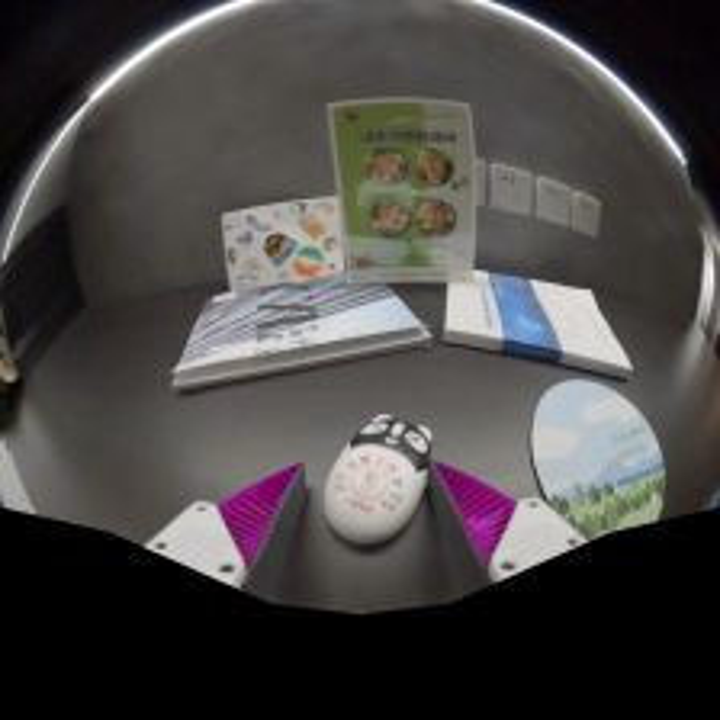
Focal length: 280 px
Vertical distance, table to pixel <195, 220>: 15.0 centimeters.
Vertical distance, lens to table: 19.1 centimeters.
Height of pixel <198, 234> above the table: 11.8 centimeters.
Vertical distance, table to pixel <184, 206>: 18.9 centimeters.
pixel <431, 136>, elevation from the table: 26.1 centimeters.
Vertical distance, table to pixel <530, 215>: 14.9 centimeters.
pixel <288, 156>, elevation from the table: 24.1 centimeters.
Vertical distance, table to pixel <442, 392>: 0.0 centimeters.
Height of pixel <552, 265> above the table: 5.1 centimeters.
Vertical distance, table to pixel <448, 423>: 0.0 centimeters.
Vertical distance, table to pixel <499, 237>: 9.1 centimeters.
